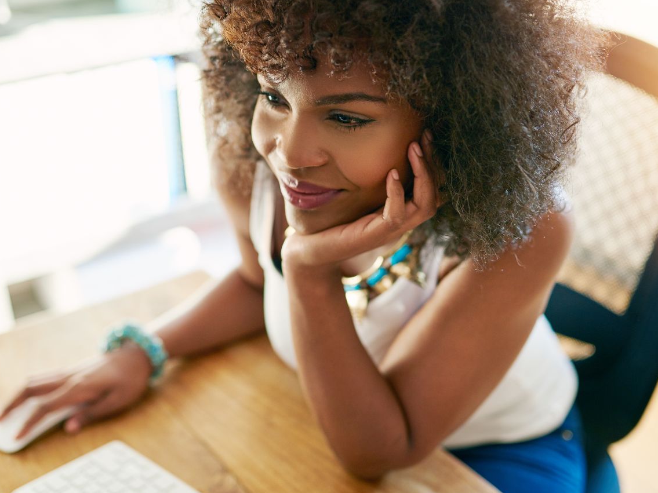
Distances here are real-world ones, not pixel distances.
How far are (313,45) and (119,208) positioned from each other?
1691mm

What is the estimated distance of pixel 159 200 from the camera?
93.6 inches

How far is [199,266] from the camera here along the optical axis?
2761mm

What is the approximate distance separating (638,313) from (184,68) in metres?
1.58

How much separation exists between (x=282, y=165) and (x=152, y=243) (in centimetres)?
191

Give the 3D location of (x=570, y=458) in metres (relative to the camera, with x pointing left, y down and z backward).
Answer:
(-0.36, 0.31, -1.10)

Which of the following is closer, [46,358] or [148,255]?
[46,358]

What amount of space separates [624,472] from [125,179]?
1.65 m

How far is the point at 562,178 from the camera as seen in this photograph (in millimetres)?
868

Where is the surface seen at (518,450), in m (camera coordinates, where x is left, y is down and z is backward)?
(-0.28, 0.30, -1.10)

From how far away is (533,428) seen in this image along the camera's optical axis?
1104mm

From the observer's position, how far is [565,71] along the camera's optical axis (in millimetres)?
793

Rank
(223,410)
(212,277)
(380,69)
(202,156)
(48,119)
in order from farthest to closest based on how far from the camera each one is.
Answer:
(202,156)
(48,119)
(212,277)
(223,410)
(380,69)

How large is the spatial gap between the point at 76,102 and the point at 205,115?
106 centimetres

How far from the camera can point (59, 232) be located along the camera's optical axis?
2.22m

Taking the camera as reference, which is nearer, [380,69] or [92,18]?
[380,69]

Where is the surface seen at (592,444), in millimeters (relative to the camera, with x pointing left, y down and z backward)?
(-405, 305, -1152)

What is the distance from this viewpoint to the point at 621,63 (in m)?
1.01

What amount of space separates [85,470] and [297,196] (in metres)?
0.41

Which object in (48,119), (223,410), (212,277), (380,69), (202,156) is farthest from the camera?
(202,156)

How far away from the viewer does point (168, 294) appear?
4.15 feet

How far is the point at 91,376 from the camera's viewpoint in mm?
987

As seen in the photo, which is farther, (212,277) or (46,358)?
(212,277)
